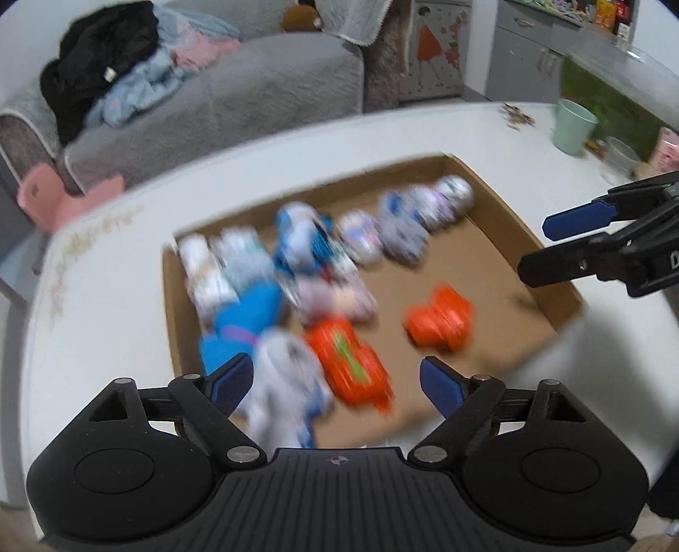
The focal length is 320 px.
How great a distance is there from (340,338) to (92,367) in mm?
264

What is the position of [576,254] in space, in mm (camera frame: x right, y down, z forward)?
(112, -23, 129)

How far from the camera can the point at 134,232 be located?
0.347 meters

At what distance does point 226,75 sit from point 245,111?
0.138 meters

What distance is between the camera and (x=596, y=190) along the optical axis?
370 mm

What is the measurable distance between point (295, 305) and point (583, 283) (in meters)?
0.303

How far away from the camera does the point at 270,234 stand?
0.316m

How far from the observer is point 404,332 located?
267 mm

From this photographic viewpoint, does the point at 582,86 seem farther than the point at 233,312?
Yes

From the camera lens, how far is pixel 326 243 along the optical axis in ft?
0.872

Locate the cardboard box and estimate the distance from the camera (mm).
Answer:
(500, 238), 291 mm

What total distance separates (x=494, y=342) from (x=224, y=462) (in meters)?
0.251

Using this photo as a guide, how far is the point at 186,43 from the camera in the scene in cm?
75.1

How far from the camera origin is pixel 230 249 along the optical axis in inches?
10.22

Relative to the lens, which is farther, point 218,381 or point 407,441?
point 407,441

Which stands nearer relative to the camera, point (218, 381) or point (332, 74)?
point (218, 381)

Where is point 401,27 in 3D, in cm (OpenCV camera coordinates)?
(18.4, -90.9, 79.4)

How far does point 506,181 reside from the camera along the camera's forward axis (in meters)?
0.369
